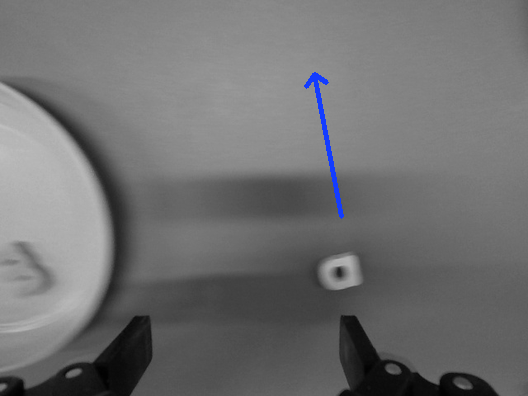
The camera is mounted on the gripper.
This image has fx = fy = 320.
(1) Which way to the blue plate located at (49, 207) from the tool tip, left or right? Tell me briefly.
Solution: It's left for the blue plate located at (49, 207).
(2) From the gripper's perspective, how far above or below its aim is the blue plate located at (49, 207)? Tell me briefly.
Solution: Jog 54 mm up.
